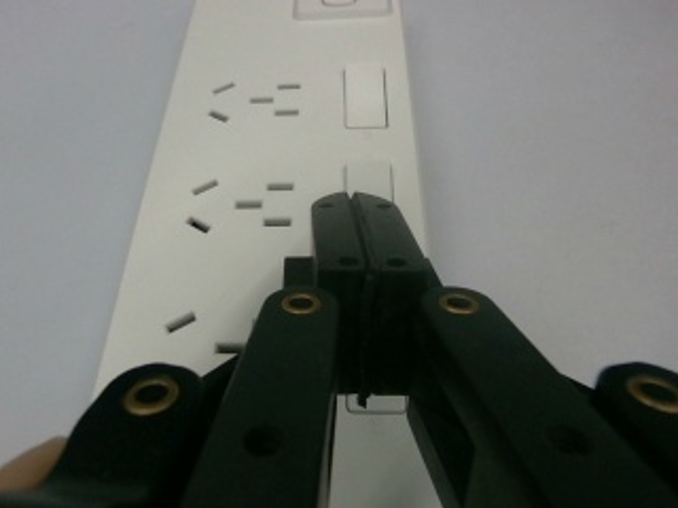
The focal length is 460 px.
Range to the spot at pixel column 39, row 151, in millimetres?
About 187 millimetres.
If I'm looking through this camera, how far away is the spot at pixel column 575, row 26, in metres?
The depth is 0.209 metres.
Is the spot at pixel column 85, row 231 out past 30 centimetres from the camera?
No
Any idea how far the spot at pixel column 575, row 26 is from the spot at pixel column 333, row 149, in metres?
Straight line: 0.141 metres.
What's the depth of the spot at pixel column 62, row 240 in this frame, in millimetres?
The depth is 164 millimetres.
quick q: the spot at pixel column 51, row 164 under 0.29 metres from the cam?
Yes
